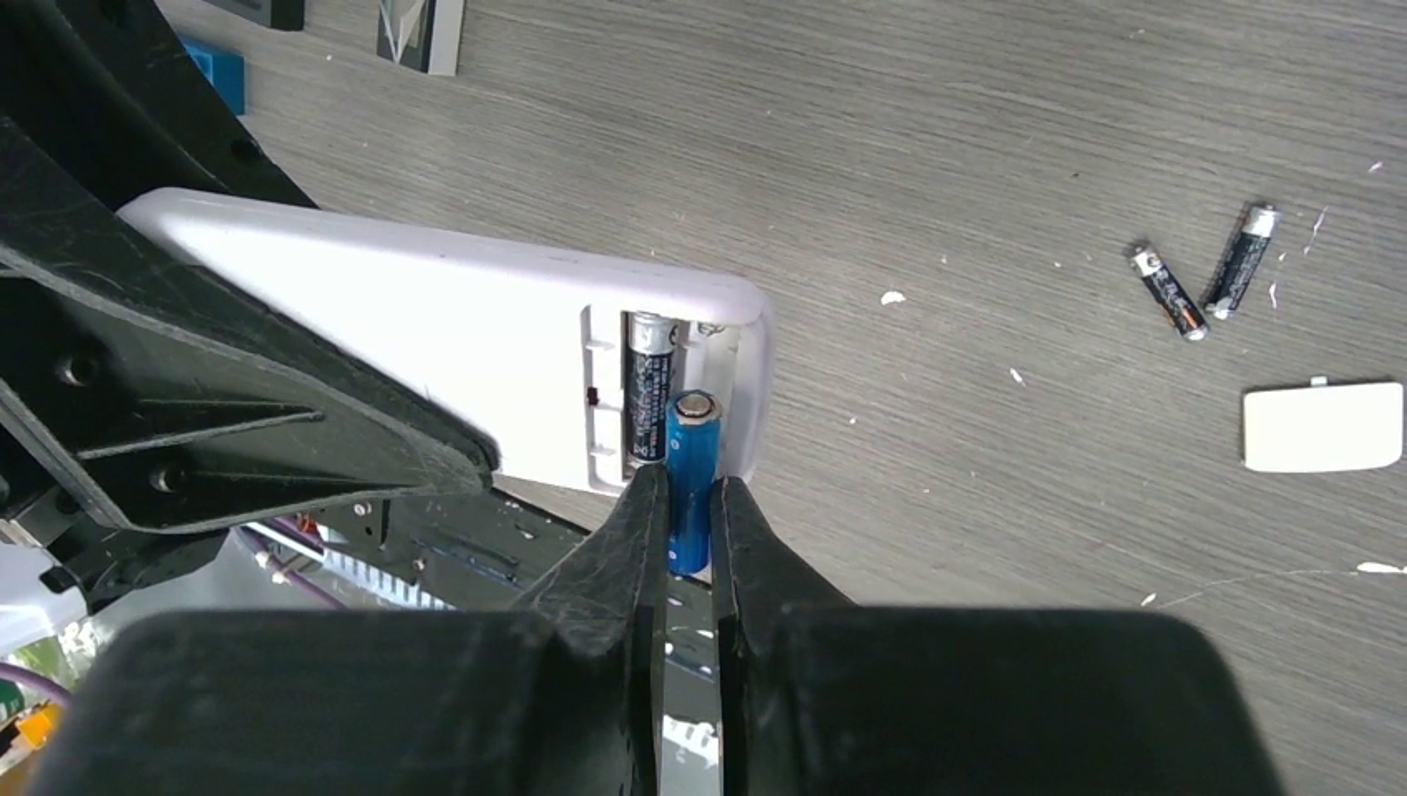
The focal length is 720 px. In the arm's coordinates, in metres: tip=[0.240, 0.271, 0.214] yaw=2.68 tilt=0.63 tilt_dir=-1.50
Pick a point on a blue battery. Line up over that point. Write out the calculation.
Blue battery: at (692, 435)
Going straight down, the gripper lands at: (856, 295)
Offset right in the picture ≈ 0.005 m, ignoring height (the point only appears left of the landing spot because of the viewpoint)
Offset up in the picture ≈ 0.016 m, ignoring height (the point only appears below the landing spot because of the viewpoint)
Picture right, in the arm's axes = (cos(yaw), sin(yaw)) = (cos(2.68), sin(2.68)) = (-0.895, 0.445)
Picture up, in the arm's axes = (-sin(yaw), cos(yaw)) = (-0.445, -0.895)
Move = offset right × picture right + offset up × picture up = 0.005 × (-0.895, 0.445) + 0.016 × (-0.445, -0.895) = (-0.012, -0.012) m
Target = tip + move = (0.240, 0.271) + (-0.012, -0.012) = (0.228, 0.259) m
Length of the move = √((-0.012)² + (-0.012)²) = 0.017 m
Lined up to begin with (within 0.02 m)? 0.017 < 0.02, so yes
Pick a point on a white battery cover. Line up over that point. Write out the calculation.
White battery cover: at (1324, 427)
Going straight down, the gripper lands at: (856, 295)
Offset right in the picture ≈ 0.186 m
Offset up in the picture ≈ -0.038 m
Picture right, in the arm's axes = (cos(yaw), sin(yaw)) = (cos(2.68), sin(2.68)) = (-0.895, 0.445)
Picture up, in the arm's axes = (-sin(yaw), cos(yaw)) = (-0.445, -0.895)
Move = offset right × picture right + offset up × picture up = 0.186 × (-0.895, 0.445) + (-0.038) × (-0.445, -0.895) = (-0.150, 0.117) m
Target = tip + move = (0.240, 0.271) + (-0.150, 0.117) = (0.090, 0.388) m
Length of the move = √((-0.150)² + 0.117²) = 0.190 m
Lined up to begin with (within 0.02 m)? 0.190 ≥ 0.02, so no
